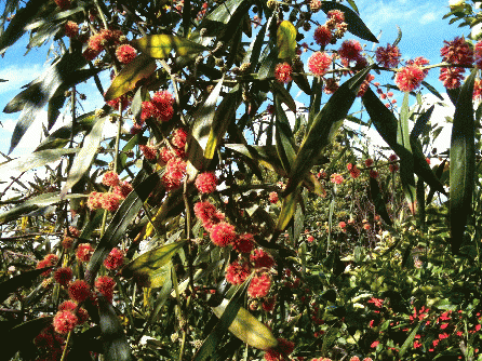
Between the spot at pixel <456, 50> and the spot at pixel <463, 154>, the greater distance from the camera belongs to the spot at pixel <456, 50>.
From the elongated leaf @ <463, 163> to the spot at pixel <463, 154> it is 0.6 centimetres.
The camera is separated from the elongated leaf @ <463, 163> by 27.7 centimetres.
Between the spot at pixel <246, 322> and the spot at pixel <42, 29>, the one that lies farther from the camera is the spot at pixel <42, 29>.
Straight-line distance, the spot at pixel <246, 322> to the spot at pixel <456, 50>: 22.8 centimetres.
